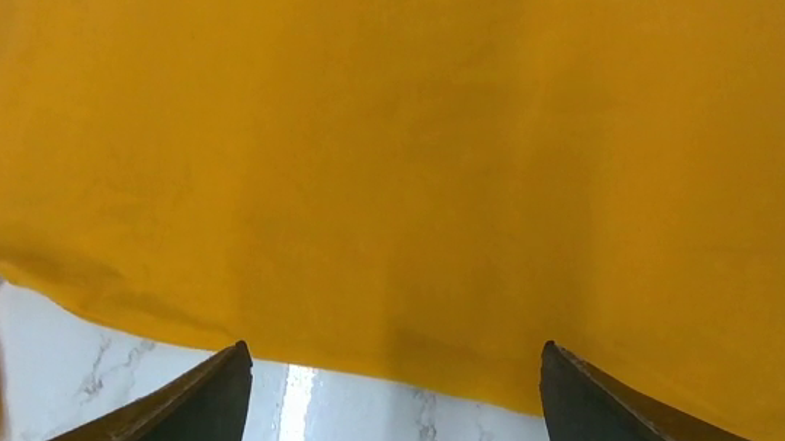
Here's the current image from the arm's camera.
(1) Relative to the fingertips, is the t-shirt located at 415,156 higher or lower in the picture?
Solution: higher
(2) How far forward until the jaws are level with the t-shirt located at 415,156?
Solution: approx. 10.0cm
